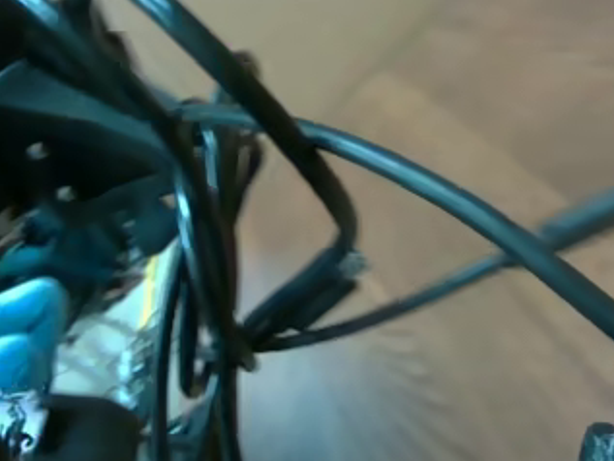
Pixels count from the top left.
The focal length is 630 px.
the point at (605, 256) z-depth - 17 in
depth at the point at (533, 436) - 15 in
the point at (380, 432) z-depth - 18 in
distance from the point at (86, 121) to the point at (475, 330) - 13 in
